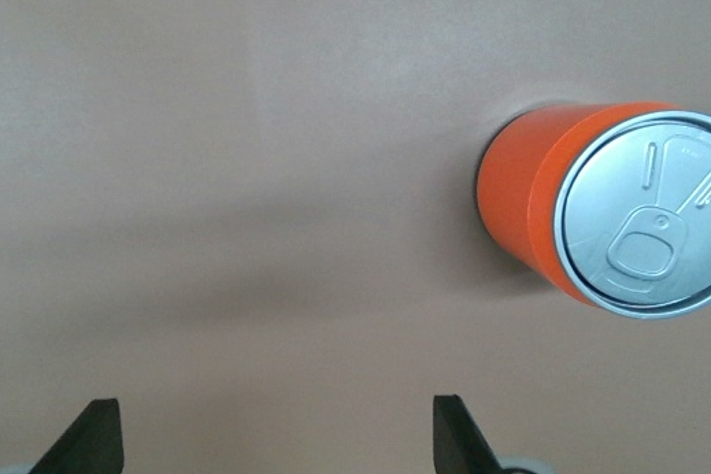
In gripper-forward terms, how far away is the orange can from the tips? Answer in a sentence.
The along-axis distance from the fingertips to the orange can works out to 0.254 m.

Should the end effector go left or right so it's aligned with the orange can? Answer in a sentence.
Aligning the TCP with the orange can requires a shift to the right.

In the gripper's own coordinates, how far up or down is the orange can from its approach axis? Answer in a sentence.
According to the wrist camera, the orange can sits relative to the claw's center line at 0.040 m up.

